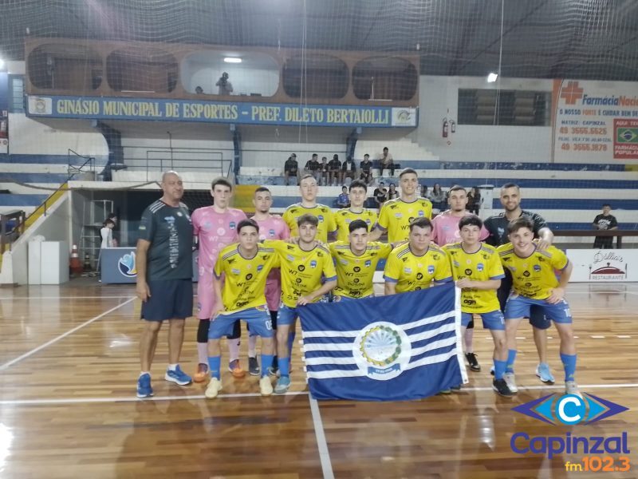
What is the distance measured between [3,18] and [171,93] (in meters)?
4.48

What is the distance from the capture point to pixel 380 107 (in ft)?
46.9

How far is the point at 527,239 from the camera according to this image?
3664mm

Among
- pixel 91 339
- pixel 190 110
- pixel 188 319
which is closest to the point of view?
pixel 91 339

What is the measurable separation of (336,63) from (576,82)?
862 centimetres

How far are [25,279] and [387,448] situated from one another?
10024 mm

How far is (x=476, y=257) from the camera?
3842 millimetres

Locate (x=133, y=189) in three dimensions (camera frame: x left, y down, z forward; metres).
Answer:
(5.04, -1.35, 12.70)

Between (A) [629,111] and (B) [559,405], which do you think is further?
(A) [629,111]

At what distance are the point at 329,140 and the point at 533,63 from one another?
7.15 meters

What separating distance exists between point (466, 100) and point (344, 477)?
15957mm

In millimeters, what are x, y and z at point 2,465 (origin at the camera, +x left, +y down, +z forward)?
(1827, 1306, 2699)

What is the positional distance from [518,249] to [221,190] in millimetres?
2516

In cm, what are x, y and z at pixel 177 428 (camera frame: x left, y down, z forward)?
(96, 128, 317)

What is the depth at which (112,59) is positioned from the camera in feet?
45.5

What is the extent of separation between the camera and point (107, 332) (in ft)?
19.6

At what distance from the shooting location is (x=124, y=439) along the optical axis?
9.92 feet

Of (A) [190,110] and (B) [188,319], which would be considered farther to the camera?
(A) [190,110]

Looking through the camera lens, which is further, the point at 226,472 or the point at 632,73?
the point at 632,73

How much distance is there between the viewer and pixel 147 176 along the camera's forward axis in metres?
13.6

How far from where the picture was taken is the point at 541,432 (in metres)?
3.11

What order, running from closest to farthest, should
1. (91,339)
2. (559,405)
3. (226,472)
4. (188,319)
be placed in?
(226,472) → (559,405) → (91,339) → (188,319)

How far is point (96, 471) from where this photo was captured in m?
2.65
